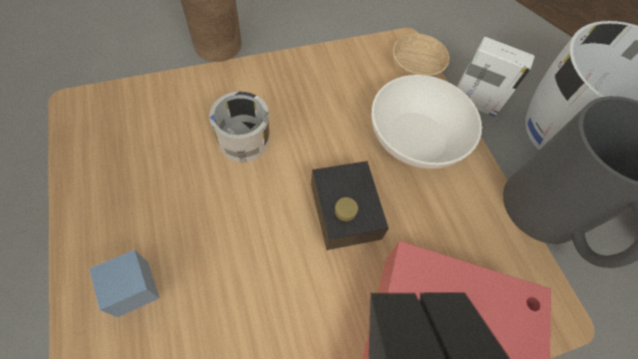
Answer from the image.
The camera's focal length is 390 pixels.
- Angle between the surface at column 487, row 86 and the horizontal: 90°
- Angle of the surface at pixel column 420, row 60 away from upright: 90°
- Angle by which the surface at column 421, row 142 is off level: 0°
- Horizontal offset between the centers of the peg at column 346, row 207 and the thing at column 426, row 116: 5.0 in
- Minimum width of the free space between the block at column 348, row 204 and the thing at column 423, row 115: 0.9 in
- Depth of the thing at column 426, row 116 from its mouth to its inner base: 1.3 in
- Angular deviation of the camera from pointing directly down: 28°
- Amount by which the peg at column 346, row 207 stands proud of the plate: 0.3 in
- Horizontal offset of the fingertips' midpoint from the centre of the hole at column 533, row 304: 5.9 in
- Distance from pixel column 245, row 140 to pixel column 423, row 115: 7.6 in
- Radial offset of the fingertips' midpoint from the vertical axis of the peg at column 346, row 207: 4.6 in
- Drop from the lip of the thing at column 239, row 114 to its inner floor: 1.6 in
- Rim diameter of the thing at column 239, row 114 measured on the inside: 1.8 in
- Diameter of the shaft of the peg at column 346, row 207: 0.7 in
